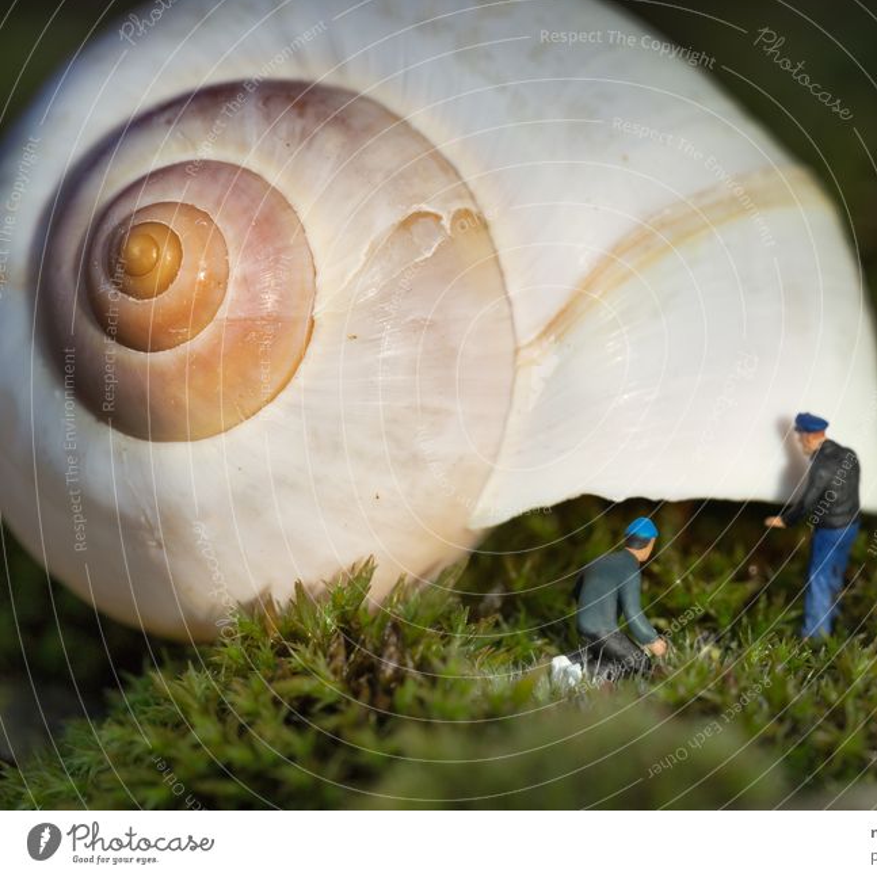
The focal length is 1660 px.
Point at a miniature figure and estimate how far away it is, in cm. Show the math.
Position in the image: (824, 519)
Edges: (824, 419), (824, 636)
Size in pixels = 636 - 419 = 217 px
Actual size ≈ 1.8 cm
Depth = focal length * actual size / size in pixels = 1660 * 1.8 / 217 = 13.8 cm
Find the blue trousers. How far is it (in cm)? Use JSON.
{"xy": [826, 578], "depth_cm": 13.6}
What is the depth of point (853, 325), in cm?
13.9
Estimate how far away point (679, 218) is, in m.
0.133
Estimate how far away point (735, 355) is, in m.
0.133
